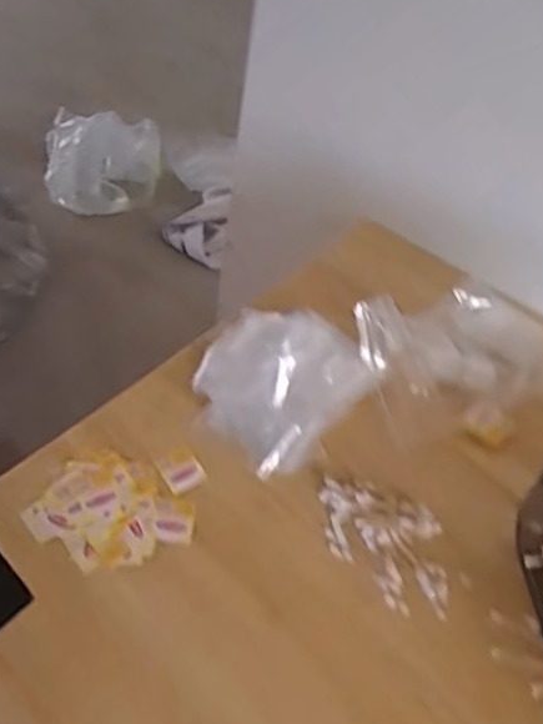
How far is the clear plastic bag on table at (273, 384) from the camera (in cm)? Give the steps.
Opposite edges: (331, 324), (223, 438)
Actual size ~ 17.5 cm
Size in the image = sqrt((331 - 223)**2 + (438 - 324)**2) = 157 px
Focal length ~ 720 px
Depth = focal length * actual size / size in the image = 720 * 17.5 / 157 = 80.3 cm
